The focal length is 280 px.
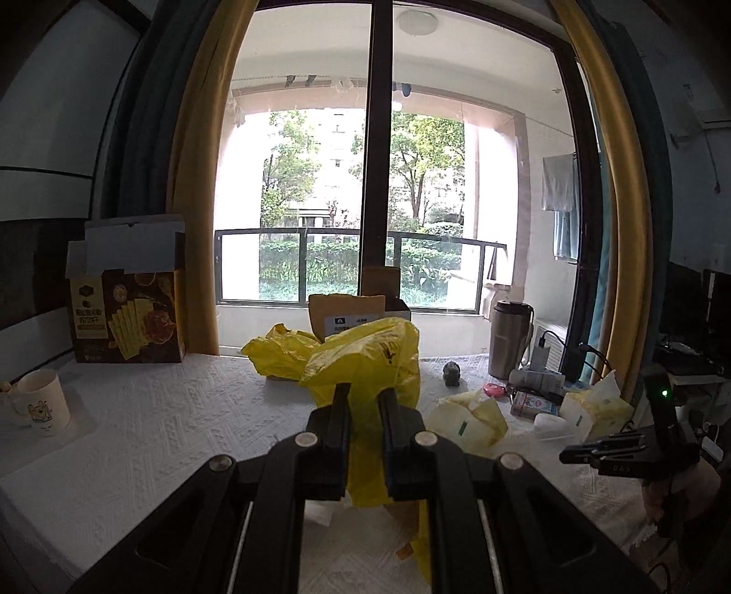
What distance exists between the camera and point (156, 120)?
0.458 metres

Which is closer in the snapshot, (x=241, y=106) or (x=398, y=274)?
(x=398, y=274)

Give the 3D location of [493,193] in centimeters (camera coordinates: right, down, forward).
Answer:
(115.5, -103.6, 210.9)

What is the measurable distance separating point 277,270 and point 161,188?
171.6 cm

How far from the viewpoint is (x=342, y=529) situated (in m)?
0.218

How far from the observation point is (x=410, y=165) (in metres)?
2.093

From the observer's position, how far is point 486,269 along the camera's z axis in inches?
87.81

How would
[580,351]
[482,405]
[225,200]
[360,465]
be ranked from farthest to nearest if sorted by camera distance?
[225,200] > [580,351] > [482,405] > [360,465]

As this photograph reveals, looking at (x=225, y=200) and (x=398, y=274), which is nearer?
(x=398, y=274)

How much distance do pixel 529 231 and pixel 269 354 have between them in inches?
86.83

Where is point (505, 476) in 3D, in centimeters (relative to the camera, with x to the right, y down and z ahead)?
(3.9, 4.5, 5.9)

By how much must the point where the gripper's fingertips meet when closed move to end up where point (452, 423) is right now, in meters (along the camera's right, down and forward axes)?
(0.108, 0.098, 0.173)

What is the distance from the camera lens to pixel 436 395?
499 mm

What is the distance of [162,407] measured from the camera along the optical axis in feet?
1.227

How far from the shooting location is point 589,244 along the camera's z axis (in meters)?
0.738

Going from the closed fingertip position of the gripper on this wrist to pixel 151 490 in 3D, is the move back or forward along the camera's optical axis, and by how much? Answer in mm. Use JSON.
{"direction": "forward", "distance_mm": 75}

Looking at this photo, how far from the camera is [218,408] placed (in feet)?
1.347

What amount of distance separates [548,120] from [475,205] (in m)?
1.033

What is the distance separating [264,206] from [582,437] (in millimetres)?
2339

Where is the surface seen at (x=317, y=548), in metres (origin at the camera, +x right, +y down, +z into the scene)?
(-0.041, 0.222, 0.192)

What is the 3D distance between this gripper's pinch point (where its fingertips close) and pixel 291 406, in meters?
0.362

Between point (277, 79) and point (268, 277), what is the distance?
158.3cm

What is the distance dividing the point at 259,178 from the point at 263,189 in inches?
4.00

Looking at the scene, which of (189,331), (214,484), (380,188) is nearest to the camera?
(214,484)

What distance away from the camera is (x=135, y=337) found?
490 mm

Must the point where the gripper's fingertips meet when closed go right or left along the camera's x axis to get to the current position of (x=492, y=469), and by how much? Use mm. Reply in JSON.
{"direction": "right", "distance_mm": 39}
